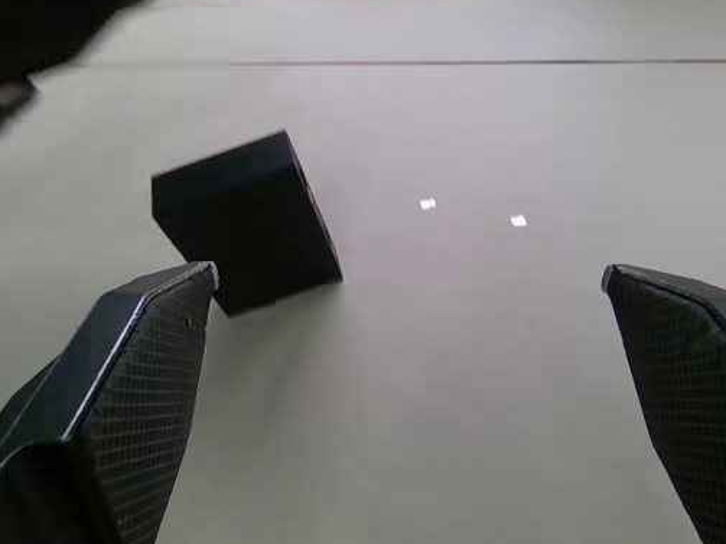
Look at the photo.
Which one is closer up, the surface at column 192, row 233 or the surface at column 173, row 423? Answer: the surface at column 173, row 423
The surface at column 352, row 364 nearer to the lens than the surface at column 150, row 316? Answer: no
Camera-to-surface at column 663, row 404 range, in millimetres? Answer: 82 millimetres
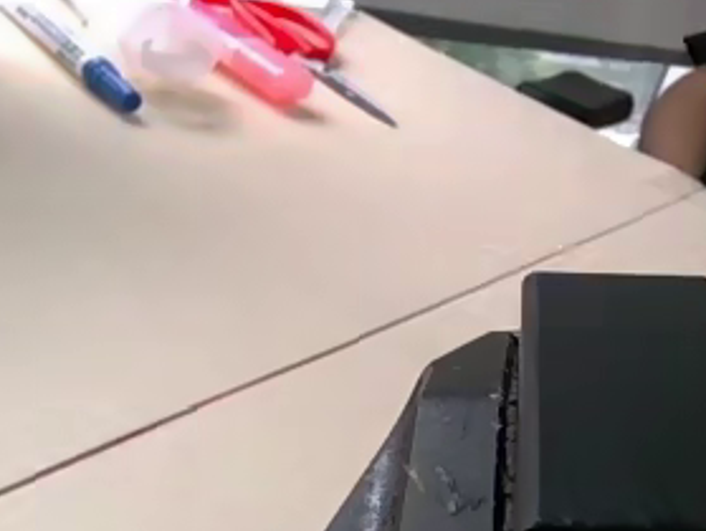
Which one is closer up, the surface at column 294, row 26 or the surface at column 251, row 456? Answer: the surface at column 251, row 456
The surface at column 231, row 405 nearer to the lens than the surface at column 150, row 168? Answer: yes
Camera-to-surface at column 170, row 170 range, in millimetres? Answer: 412 millimetres
